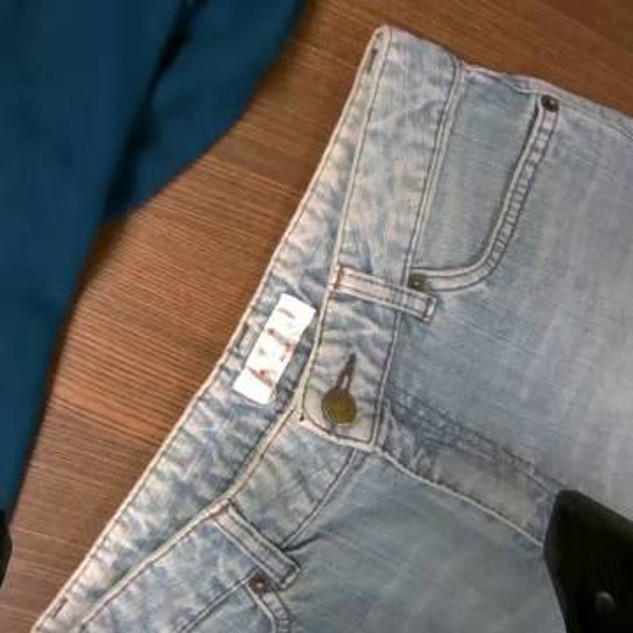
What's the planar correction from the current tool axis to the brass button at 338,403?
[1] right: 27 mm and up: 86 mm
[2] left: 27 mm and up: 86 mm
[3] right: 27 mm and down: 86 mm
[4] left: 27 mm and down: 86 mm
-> [3] right: 27 mm and down: 86 mm
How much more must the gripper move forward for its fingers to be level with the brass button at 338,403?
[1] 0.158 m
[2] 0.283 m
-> [1] 0.158 m
